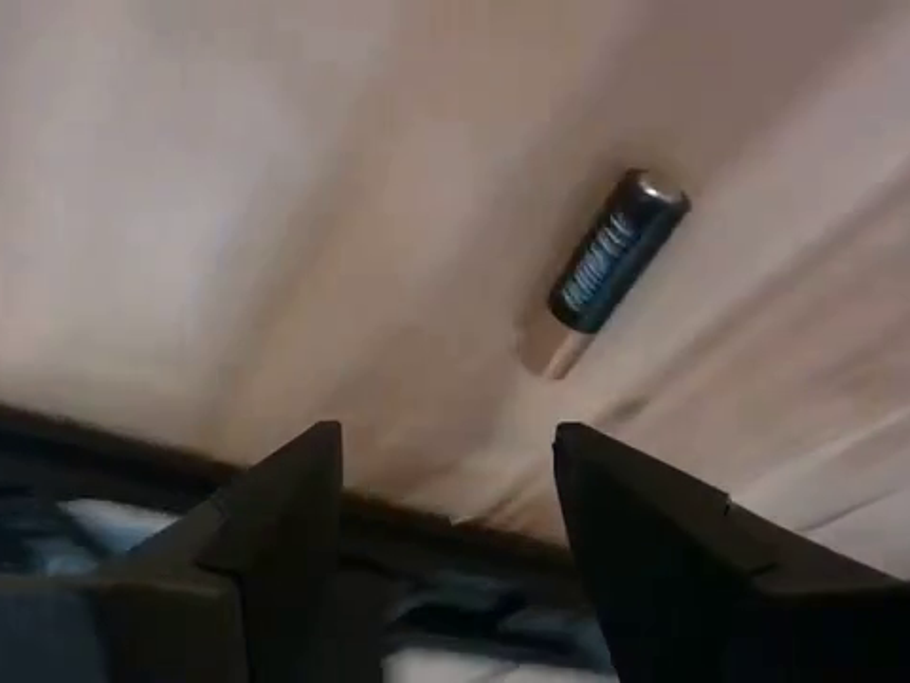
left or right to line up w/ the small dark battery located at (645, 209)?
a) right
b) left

a) right

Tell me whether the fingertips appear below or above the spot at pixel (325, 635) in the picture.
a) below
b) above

b) above

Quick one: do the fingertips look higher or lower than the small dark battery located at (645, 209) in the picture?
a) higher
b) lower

b) lower

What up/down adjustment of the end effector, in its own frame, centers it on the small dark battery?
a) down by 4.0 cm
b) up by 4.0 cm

b) up by 4.0 cm

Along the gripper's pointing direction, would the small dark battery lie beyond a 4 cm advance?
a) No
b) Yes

a) No

